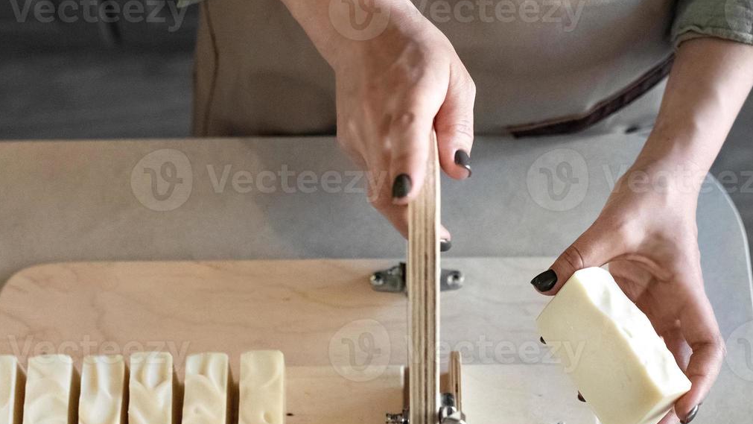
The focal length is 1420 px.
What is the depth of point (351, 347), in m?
0.762
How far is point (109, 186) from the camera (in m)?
0.822
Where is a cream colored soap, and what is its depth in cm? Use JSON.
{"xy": [611, 353], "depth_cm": 66.2}
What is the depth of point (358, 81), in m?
0.662
